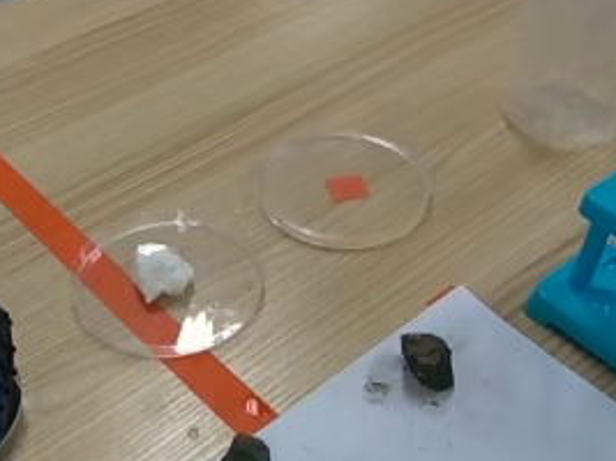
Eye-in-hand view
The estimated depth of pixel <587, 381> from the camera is 40.5 cm.
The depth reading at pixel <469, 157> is 52.3 cm.
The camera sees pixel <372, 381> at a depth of 39.8 cm.
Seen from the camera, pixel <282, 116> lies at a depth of 54.5 cm.
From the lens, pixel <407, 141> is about 53.2 cm away.
